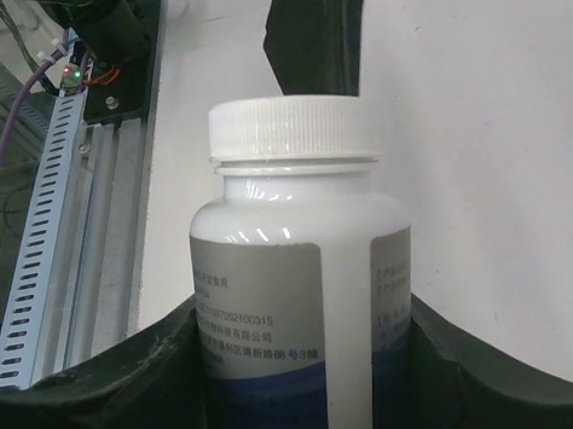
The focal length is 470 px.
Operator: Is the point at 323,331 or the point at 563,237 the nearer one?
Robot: the point at 323,331
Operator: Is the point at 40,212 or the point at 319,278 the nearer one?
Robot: the point at 319,278
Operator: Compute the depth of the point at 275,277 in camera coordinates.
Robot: 8.9 centimeters
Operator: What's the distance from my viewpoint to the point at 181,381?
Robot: 9.4 centimeters
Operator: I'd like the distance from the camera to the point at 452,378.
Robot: 7.6 centimeters
